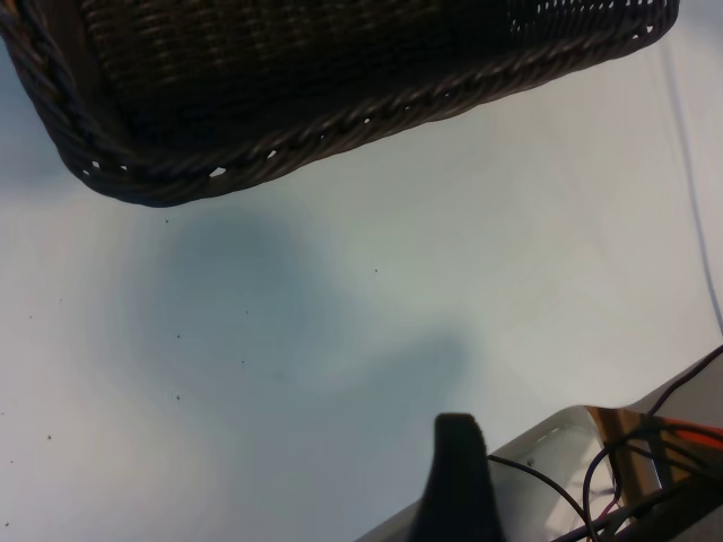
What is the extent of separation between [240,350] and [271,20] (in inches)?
6.78

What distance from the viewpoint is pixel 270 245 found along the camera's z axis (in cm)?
31.4

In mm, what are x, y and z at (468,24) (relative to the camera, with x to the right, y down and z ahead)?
(58, -135, 344)

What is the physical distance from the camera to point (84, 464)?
277mm

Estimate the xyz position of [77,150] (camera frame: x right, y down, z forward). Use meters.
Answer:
(-0.103, -0.037, 0.207)

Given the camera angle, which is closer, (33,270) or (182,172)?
(182,172)

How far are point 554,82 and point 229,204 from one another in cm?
23.1

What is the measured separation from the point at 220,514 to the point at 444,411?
0.14 metres

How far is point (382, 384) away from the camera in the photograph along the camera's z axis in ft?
1.11

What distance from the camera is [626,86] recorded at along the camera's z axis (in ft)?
1.36

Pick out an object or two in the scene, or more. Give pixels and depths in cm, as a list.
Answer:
- basket wall [284, 79]: 30.7 cm

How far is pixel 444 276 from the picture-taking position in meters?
0.36

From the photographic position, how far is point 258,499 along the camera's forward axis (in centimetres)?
30.9

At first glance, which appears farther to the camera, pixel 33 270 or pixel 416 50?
pixel 416 50

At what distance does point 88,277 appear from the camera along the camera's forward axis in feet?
0.91

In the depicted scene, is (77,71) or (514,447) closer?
(77,71)

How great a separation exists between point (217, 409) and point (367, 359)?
86mm

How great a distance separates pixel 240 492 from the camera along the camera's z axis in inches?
12.02
